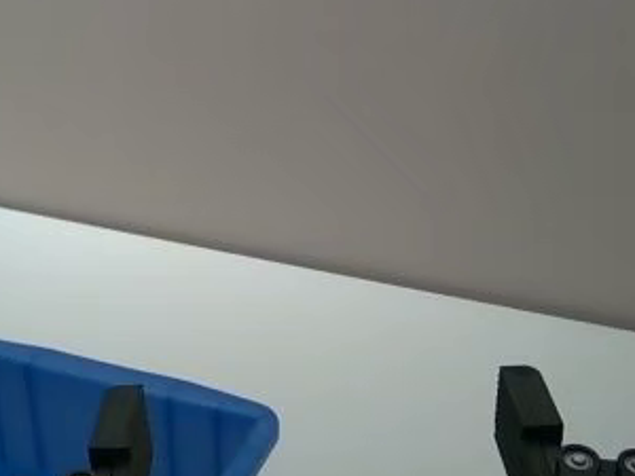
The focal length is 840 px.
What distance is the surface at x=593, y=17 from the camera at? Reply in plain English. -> 0.503 metres.
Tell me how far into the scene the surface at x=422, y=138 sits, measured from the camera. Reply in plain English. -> It's about 0.573 metres away.
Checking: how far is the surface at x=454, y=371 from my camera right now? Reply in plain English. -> It's about 0.519 metres away.
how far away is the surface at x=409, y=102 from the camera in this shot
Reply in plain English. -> Roughly 0.564 metres from the viewpoint.
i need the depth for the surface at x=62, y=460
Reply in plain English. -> 0.406 metres or so.
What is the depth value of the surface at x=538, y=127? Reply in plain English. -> 0.543 metres, roughly.
